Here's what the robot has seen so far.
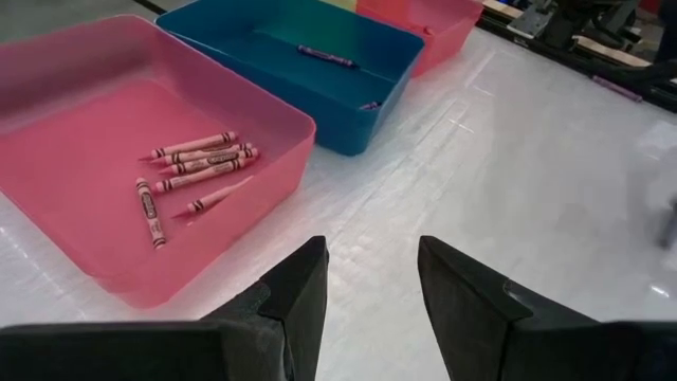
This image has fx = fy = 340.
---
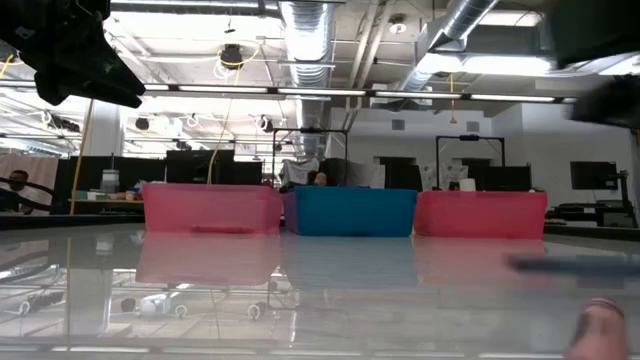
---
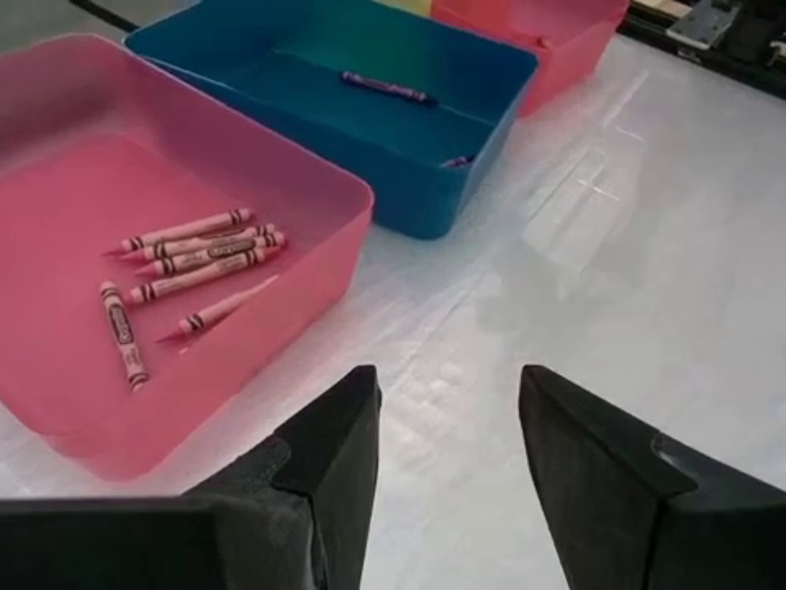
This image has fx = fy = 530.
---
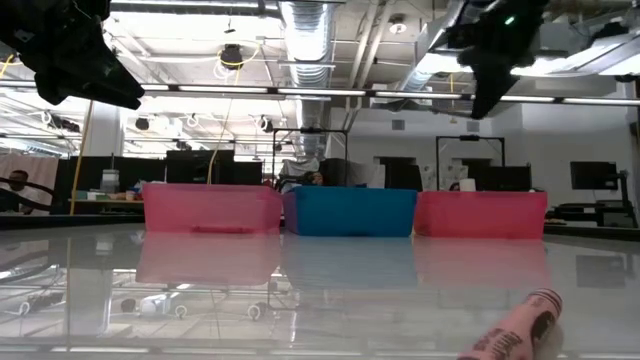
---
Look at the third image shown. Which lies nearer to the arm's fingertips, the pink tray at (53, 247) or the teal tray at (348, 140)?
The teal tray, it's closer.
